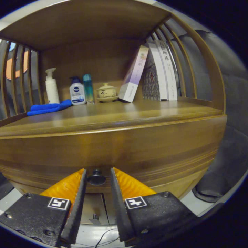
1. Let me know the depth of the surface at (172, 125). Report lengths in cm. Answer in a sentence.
I'd say 13.2cm.
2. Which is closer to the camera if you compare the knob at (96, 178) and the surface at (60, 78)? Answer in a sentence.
The knob at (96, 178) is in front.
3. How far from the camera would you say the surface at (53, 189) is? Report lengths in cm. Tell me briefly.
About 7.3cm from the camera.
